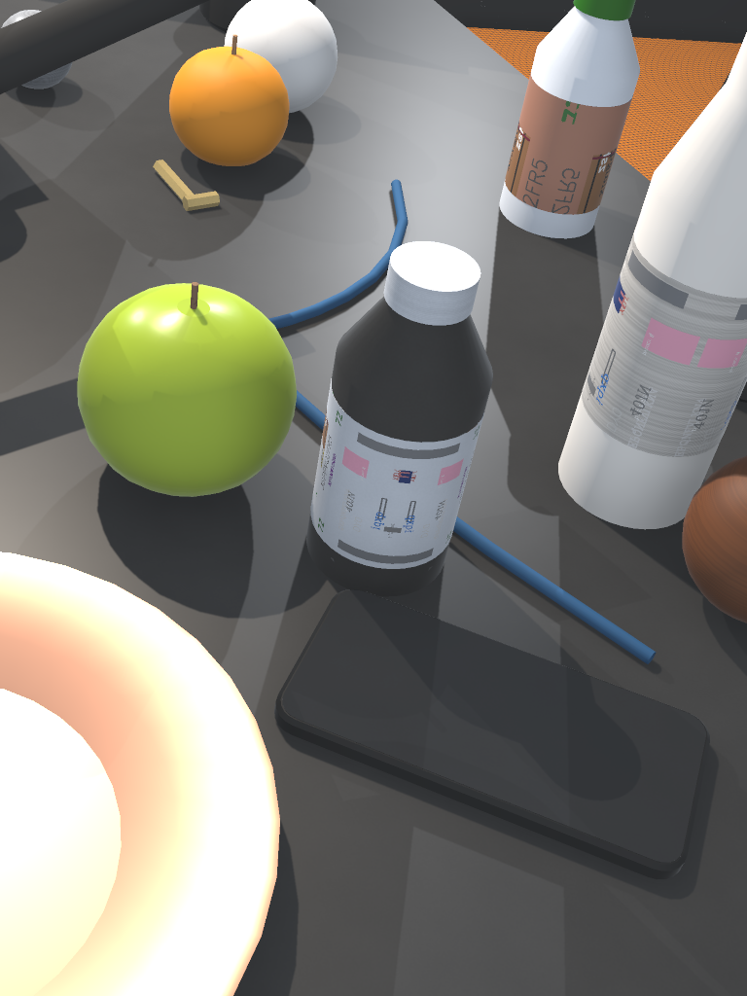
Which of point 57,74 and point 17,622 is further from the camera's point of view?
point 57,74

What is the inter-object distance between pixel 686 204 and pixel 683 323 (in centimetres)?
4.4

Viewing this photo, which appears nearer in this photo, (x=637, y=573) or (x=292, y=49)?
(x=637, y=573)

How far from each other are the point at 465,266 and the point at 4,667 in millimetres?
201

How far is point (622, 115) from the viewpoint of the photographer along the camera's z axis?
65.9 cm

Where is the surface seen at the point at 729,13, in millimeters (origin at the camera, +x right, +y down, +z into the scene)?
(910, -1241, 3235)

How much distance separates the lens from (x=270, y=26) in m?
0.709

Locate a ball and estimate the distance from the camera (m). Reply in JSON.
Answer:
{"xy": [290, 45], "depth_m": 0.710}

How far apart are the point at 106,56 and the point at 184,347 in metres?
0.408

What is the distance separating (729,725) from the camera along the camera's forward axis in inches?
17.89

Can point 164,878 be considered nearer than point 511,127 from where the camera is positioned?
Yes

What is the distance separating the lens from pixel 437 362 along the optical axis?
41.4cm

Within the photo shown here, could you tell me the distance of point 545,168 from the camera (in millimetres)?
673

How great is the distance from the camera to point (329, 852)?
0.391 m

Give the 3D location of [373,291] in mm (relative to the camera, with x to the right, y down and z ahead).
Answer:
(0, -103, 630)

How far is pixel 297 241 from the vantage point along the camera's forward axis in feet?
2.145

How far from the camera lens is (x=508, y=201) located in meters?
0.701

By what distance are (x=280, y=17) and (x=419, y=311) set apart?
0.376 metres
